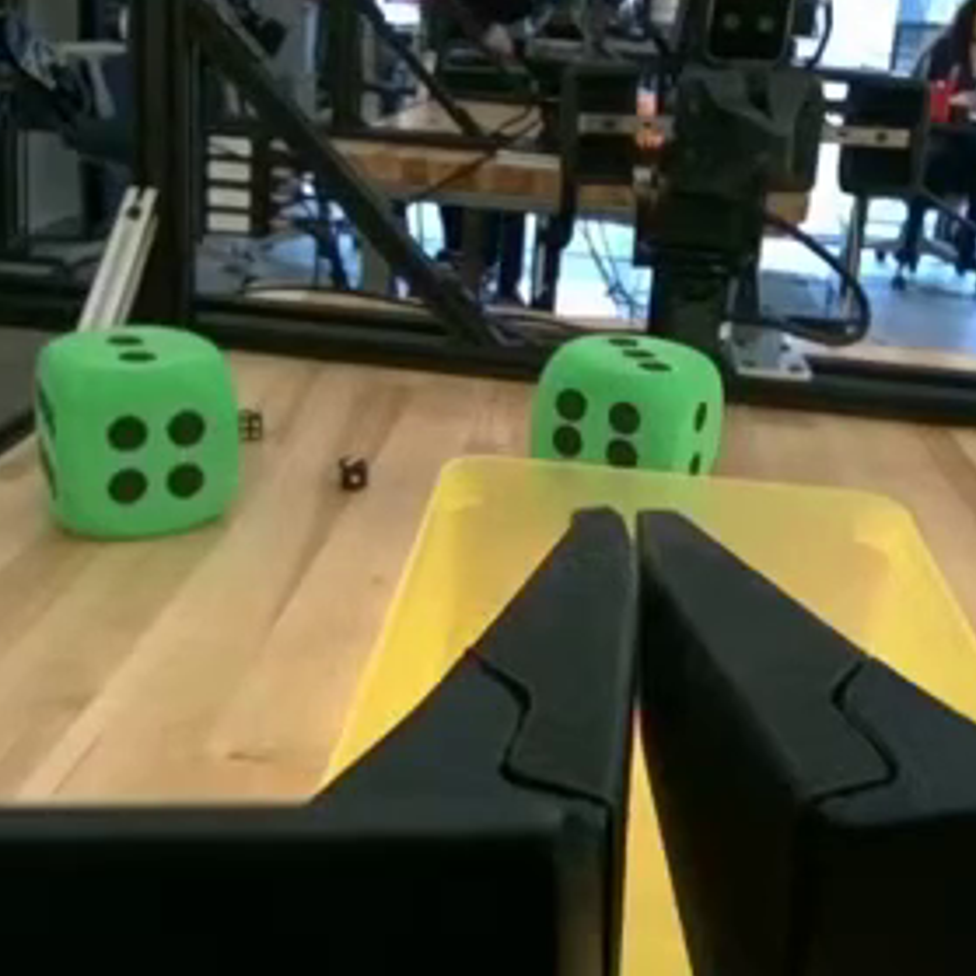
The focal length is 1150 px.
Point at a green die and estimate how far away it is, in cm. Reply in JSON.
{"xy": [138, 418], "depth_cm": 50.2}
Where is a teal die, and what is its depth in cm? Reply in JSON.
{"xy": [627, 411], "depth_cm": 52.5}
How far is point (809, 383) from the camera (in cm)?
77.2
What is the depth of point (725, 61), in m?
0.606
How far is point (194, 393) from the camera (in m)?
0.516
